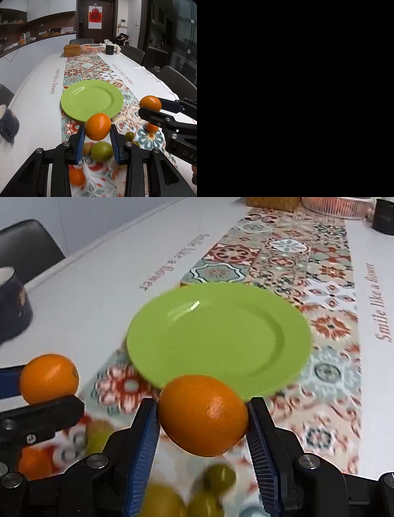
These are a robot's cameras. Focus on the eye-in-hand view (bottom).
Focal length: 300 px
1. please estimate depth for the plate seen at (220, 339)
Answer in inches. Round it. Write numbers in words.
fourteen inches
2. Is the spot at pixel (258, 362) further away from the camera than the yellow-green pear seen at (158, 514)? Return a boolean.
true
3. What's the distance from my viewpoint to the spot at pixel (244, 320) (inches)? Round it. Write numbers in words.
fifteen inches
